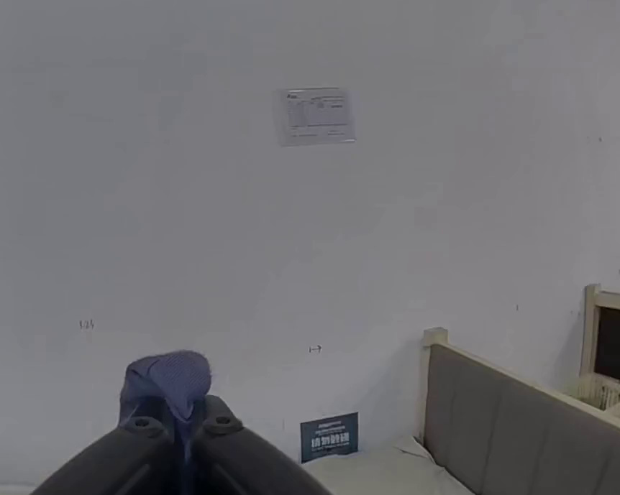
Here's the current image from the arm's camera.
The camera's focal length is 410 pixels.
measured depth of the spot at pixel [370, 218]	116.7 cm
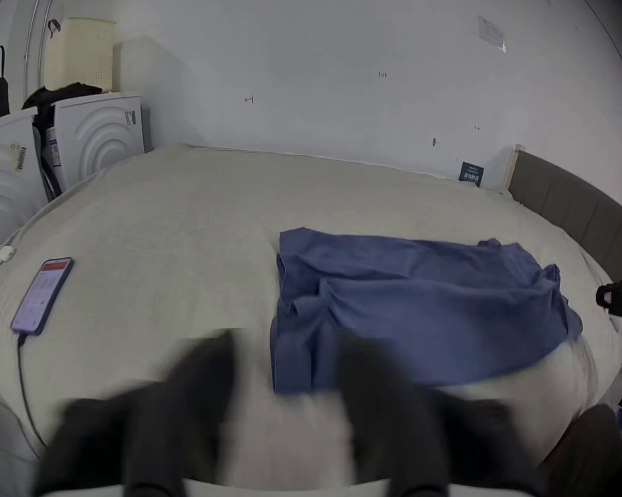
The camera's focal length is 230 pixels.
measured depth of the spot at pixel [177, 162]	70.6 cm
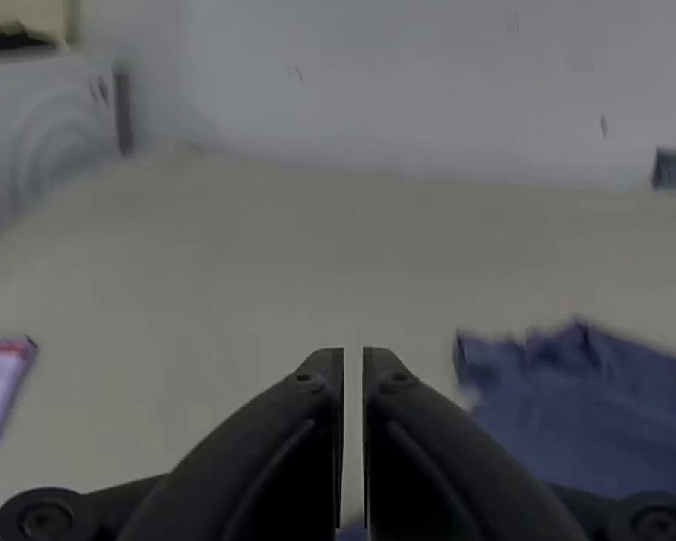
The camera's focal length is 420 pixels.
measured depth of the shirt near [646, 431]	36.7 cm
